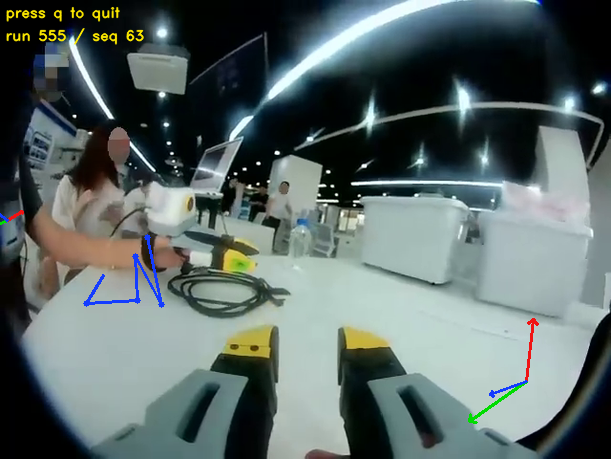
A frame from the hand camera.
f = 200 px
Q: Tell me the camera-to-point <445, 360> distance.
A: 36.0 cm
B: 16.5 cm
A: B
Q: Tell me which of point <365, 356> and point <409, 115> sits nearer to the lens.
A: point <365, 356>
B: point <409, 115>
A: A
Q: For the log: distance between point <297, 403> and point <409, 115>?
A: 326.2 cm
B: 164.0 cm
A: A
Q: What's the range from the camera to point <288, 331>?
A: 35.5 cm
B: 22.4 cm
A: B
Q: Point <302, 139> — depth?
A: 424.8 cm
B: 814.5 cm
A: A
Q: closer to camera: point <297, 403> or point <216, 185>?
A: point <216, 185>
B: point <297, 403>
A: B
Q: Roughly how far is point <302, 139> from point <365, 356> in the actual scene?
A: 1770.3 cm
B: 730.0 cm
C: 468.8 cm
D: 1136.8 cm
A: C
